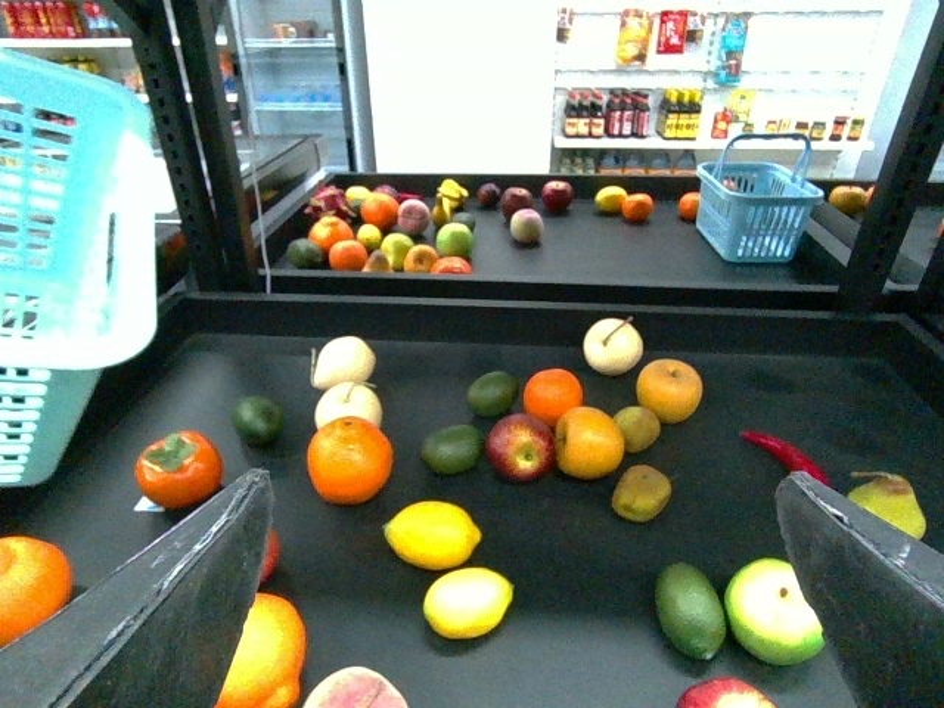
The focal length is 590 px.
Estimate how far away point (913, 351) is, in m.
0.91
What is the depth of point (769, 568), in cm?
52.9
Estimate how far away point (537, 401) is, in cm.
79.0
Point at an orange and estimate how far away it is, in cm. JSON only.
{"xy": [348, 450], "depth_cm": 64.7}
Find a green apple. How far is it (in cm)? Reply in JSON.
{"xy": [775, 626], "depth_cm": 49.2}
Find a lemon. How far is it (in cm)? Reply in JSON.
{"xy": [466, 604], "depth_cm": 52.8}
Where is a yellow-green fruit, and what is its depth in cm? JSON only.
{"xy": [890, 497], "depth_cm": 60.7}
